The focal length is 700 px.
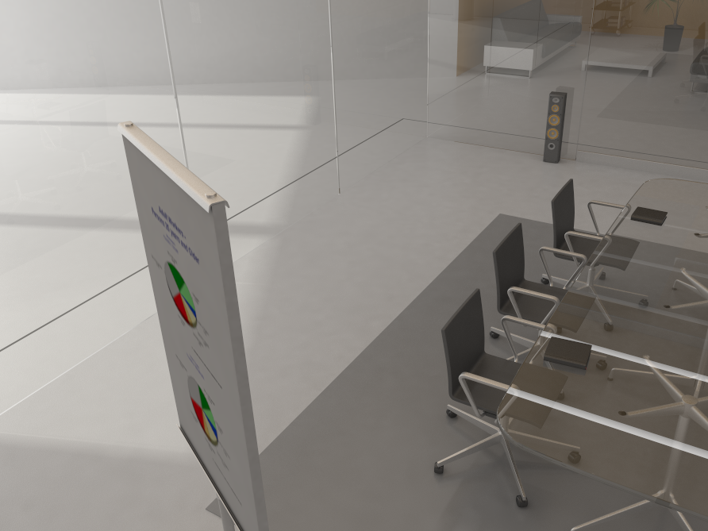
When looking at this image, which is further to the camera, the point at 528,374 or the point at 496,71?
the point at 496,71

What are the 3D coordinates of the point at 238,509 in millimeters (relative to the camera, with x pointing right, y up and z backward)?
(-322, -682, -1974)

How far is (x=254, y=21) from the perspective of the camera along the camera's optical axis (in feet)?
16.9

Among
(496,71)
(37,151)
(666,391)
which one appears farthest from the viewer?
(496,71)

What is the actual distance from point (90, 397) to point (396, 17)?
15.2 ft

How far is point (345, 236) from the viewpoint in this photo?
19.4ft

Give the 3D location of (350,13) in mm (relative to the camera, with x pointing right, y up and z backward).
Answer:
(-31, 2220, -6179)

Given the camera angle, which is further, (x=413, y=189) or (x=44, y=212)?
(x=413, y=189)

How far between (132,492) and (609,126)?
219 inches

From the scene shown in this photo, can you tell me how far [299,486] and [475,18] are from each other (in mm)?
5378

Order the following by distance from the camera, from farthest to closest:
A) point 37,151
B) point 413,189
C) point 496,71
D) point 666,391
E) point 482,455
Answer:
point 496,71 → point 413,189 → point 37,151 → point 482,455 → point 666,391

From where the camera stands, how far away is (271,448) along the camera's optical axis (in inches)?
147

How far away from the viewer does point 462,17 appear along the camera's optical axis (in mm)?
7238

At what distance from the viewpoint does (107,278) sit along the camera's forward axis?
14.8ft

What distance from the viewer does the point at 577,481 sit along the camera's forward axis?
11.4 ft

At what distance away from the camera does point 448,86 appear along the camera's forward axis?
765 centimetres

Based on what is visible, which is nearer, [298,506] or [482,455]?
[298,506]

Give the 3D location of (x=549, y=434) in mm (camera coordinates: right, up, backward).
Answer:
(757, -653, -2729)

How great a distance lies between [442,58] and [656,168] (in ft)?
8.12

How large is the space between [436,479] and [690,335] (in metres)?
1.39

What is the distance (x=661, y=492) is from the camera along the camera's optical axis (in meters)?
2.46

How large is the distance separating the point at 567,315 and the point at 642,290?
48 centimetres

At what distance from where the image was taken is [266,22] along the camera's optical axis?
525 cm
